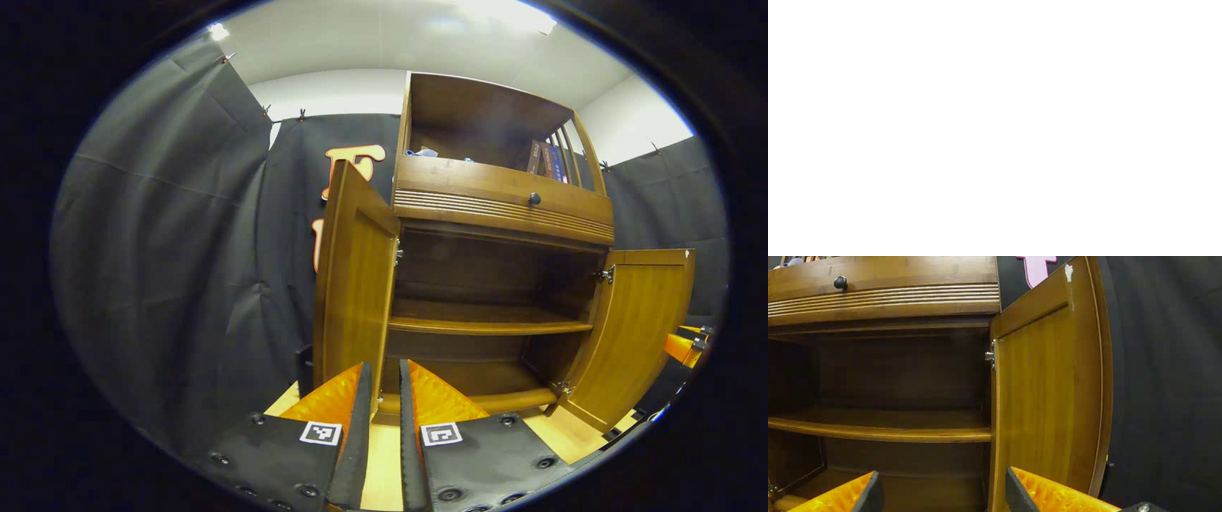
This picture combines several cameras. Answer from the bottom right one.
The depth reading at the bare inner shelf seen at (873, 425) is 49.7 cm.
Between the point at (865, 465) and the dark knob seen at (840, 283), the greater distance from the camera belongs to the point at (865, 465).
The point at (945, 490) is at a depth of 74.6 cm.
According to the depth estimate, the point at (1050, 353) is 23.5 cm from the camera.
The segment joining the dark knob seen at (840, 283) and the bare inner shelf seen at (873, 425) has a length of 33.6 cm.
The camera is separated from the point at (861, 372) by 75.3 cm.
